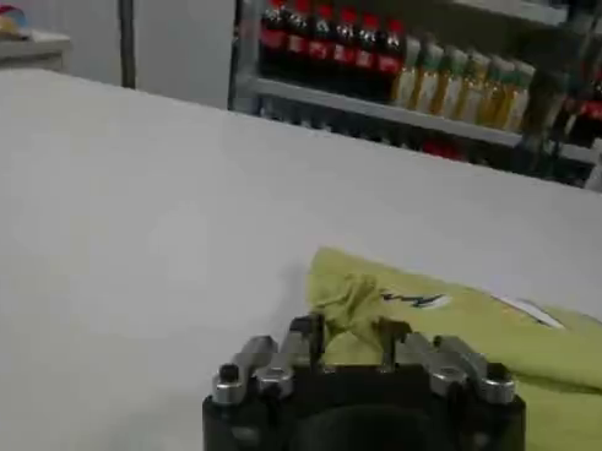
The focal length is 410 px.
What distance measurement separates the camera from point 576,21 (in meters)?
1.089

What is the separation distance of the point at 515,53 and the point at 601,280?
1.338 m

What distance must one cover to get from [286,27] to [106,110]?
87.3cm

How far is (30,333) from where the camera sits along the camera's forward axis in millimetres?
205

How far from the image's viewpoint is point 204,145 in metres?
0.477

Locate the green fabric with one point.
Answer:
(350, 333)

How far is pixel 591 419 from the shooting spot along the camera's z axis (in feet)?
0.645

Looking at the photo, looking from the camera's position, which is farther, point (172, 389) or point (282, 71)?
point (282, 71)

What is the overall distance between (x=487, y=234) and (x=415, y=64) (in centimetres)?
100.7

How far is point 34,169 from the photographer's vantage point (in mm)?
356

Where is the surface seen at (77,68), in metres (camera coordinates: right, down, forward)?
(-1.038, -0.735, 1.954)

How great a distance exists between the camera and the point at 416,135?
149.5 cm

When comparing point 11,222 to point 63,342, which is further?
point 11,222

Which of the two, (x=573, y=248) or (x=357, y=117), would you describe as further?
(x=357, y=117)

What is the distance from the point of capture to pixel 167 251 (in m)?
0.286

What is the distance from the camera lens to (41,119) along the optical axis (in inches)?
18.08

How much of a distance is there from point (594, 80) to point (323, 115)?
852mm

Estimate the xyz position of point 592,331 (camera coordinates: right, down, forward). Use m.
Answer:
(0.187, 0.068, 0.245)
